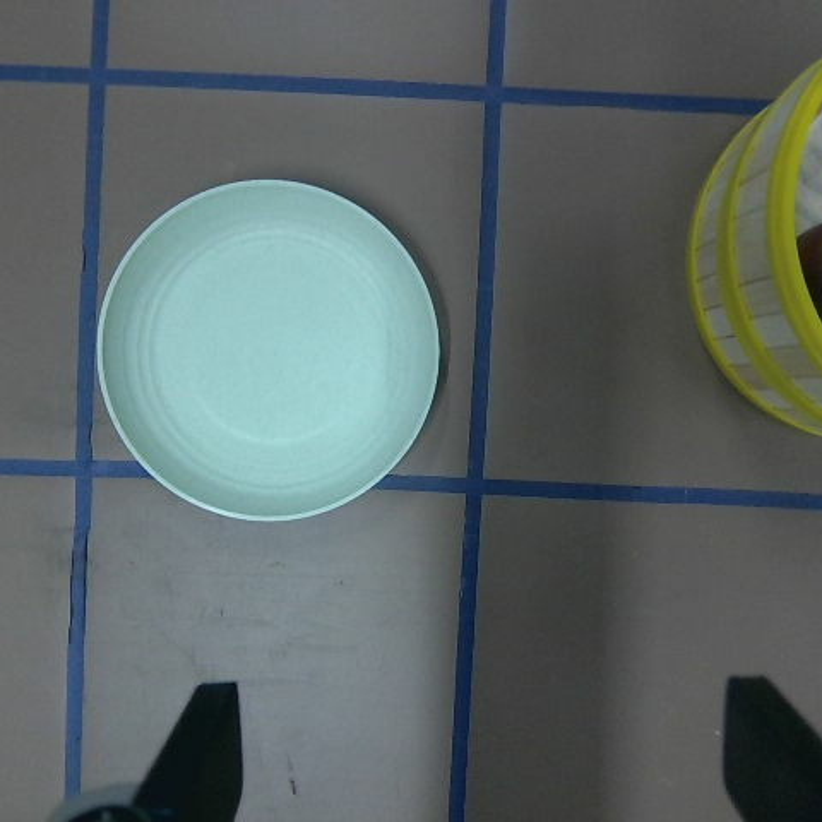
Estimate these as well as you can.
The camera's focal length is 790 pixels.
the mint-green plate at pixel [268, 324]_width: 0.20 m
